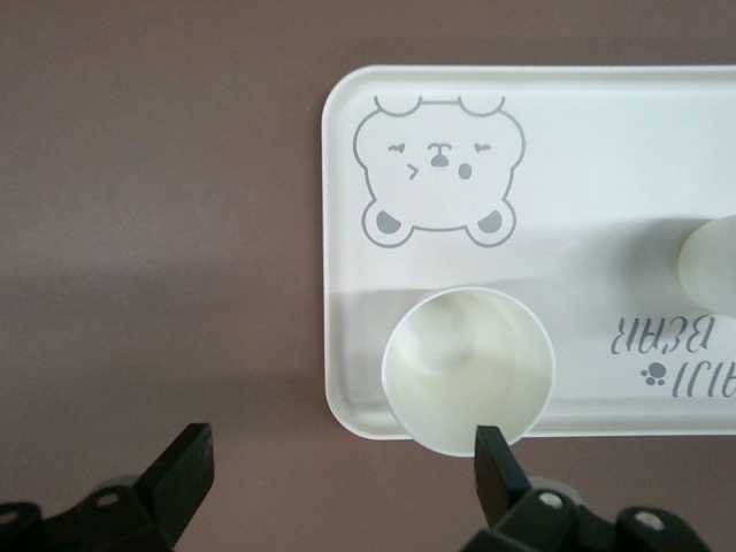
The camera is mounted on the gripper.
- Moving the cup away from the photo's centre by pushing: which side is the pusher on, right or left?
A) left
B) right
- A
- To spot the cup near the end of an edge-to-edge sweep of the photo, should the sweep begin at the right or left edge?
A) left
B) right
- A
